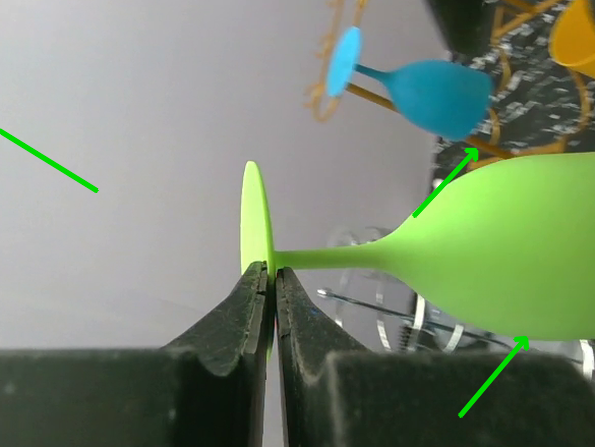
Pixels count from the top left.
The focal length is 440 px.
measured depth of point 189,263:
68.5 centimetres
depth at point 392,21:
87.9 centimetres
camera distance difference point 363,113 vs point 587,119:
25.0 centimetres
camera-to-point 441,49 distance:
91.8 centimetres
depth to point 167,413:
3.2 centimetres
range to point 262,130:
75.3 centimetres
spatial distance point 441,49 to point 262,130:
44.3 centimetres
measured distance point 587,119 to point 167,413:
68.7 centimetres
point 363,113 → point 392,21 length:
21.2 centimetres
